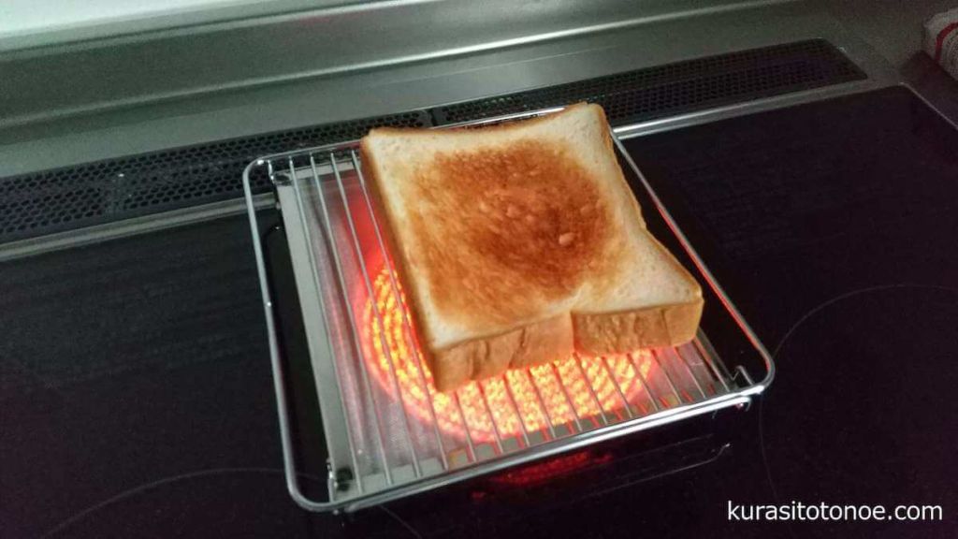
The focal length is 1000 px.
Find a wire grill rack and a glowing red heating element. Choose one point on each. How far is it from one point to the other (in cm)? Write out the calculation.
Wire grill rack: pixel (398, 378), depth ≈ 38.6 cm
Glowing red heating element: pixel (493, 385), depth ≈ 39.1 cm
Gap in the image plane ≈ 3.7 cm
Depth gap = 39.1 - 38.6 = 0.5 cm
Straight-line distance = √(gap in the image plane² + depth gap²) = √(3.7² + 0.5²) = 3.7 cm
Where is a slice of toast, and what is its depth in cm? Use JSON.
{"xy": [523, 244], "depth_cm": 41.6}
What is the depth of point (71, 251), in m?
0.447
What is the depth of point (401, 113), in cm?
51.8
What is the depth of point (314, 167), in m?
0.454
